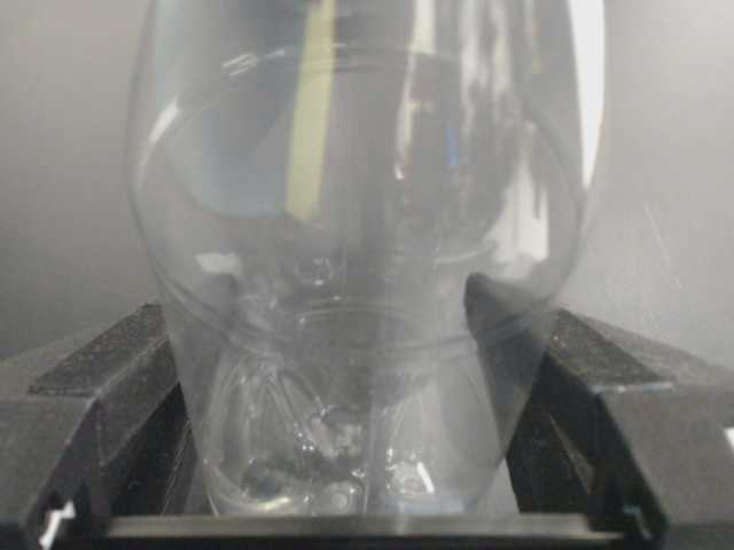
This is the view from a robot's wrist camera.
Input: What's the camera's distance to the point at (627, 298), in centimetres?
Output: 17.5
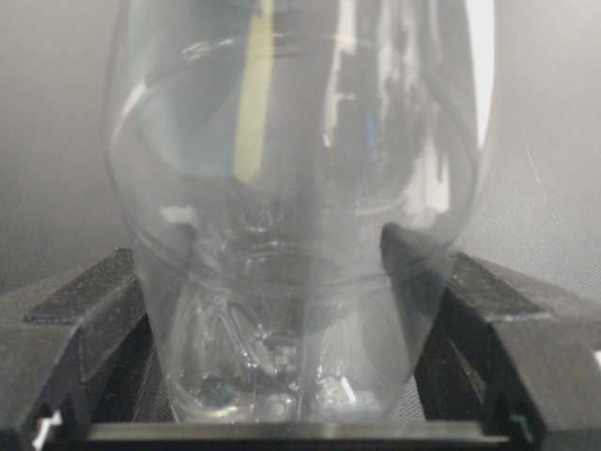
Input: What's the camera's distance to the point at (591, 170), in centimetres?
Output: 17.5
